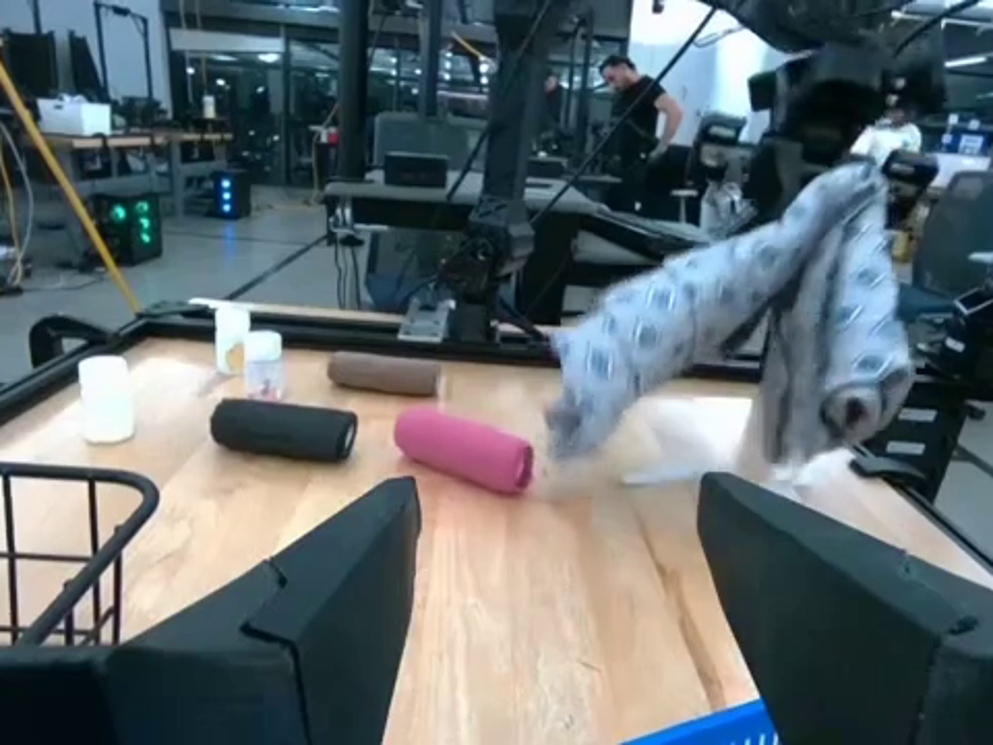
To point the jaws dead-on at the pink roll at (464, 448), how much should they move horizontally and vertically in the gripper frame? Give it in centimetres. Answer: Move the gripper 4 centimetres left and 16 centimetres down.
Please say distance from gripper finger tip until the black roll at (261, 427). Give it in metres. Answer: roughly 0.43 metres
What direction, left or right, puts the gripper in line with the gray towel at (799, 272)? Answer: Right!
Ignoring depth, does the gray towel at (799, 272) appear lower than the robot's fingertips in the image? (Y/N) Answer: N.
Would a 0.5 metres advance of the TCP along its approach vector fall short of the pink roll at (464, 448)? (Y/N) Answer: N
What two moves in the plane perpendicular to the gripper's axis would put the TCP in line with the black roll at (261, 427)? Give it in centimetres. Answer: Shift 19 centimetres left and 15 centimetres down.
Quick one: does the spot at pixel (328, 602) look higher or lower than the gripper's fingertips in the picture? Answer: In the picture, the spot at pixel (328, 602) appears lower than the gripper's fingertips.
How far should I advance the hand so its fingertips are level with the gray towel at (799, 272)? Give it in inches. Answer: I'd say 14 inches.
